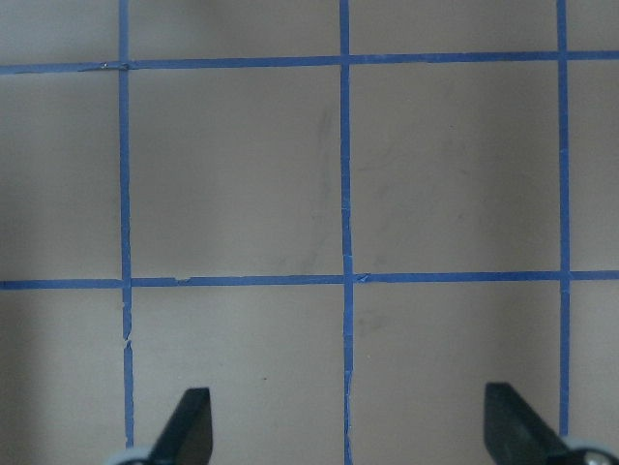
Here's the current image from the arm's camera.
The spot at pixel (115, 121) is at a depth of 492 mm.
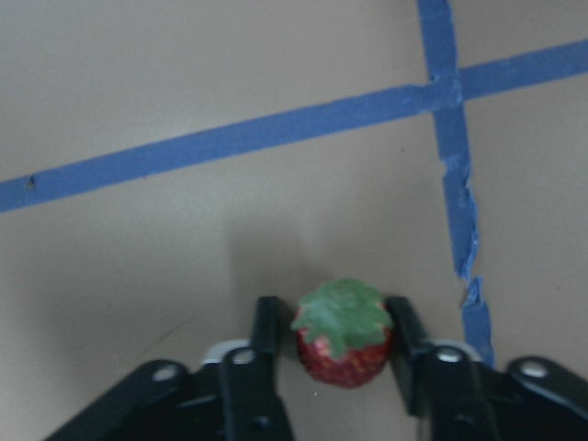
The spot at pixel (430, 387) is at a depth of 96 mm.
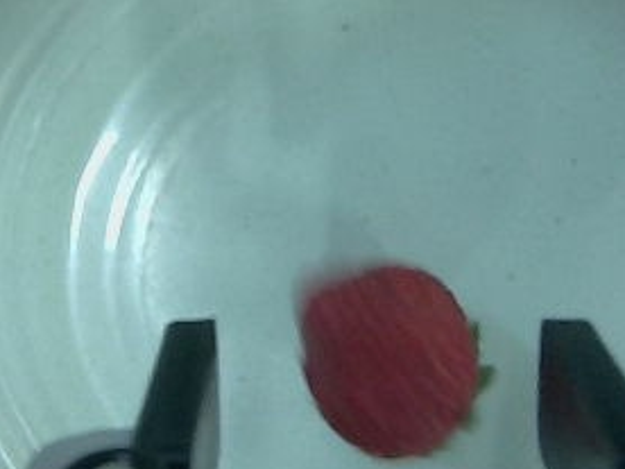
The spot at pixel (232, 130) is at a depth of 179 mm.
